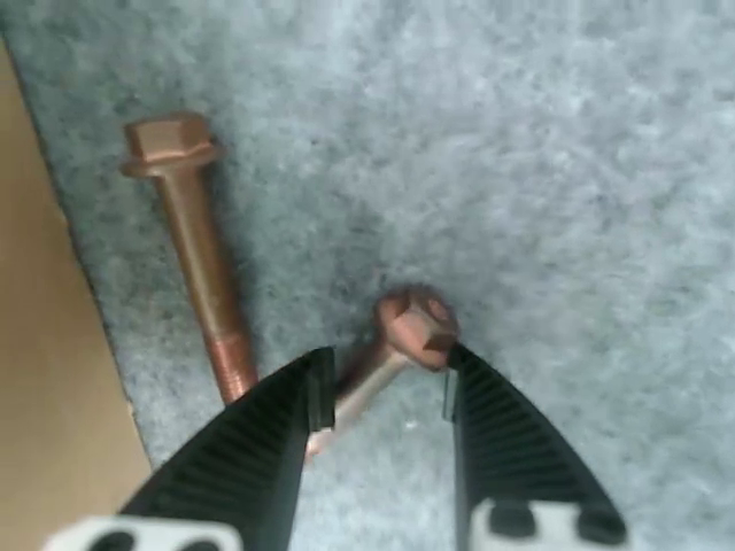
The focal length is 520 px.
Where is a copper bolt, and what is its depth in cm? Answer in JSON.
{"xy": [172, 146], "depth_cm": 9.6}
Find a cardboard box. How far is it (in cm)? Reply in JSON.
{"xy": [72, 458], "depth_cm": 11.4}
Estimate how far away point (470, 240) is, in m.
0.114
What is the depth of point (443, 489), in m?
0.139
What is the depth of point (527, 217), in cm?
11.1
